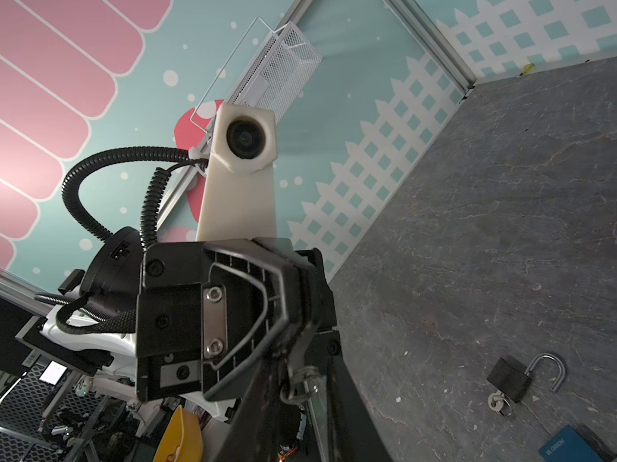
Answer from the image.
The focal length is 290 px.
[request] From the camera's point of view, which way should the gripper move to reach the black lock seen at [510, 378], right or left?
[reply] Right.
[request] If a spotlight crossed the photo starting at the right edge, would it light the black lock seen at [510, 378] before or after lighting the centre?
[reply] Before.
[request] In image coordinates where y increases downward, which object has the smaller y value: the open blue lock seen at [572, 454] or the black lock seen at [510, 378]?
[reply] The black lock.
